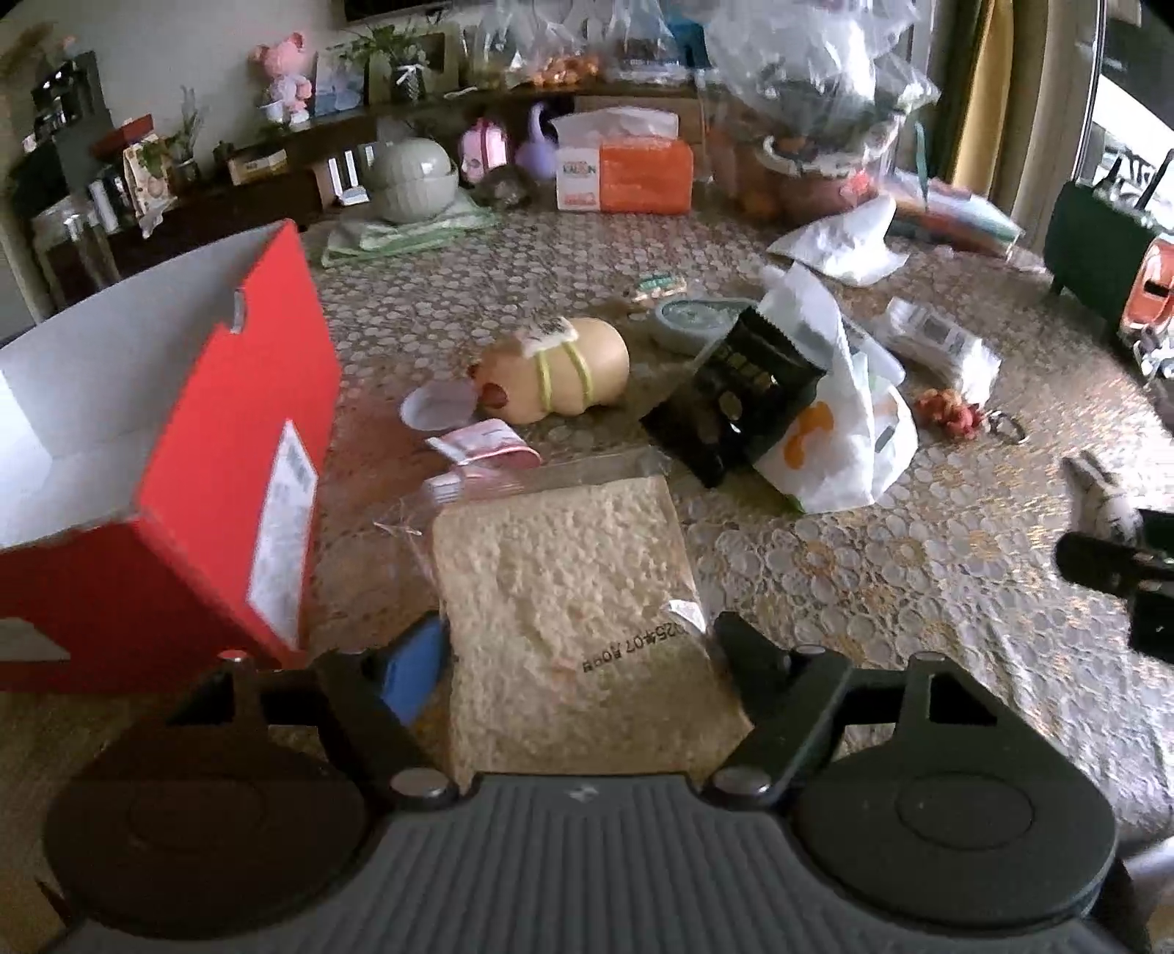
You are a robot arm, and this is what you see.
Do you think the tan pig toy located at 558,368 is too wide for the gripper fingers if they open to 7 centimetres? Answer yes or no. No.
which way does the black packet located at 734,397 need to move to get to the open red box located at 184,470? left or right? Left.
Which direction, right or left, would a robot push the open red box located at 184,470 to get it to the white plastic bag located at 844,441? Right.
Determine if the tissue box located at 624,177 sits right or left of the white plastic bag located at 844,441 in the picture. Left.
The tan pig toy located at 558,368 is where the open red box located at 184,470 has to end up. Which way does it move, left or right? Right.
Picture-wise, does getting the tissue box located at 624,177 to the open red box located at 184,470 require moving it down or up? Down.
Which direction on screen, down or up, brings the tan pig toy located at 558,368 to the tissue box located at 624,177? Up.
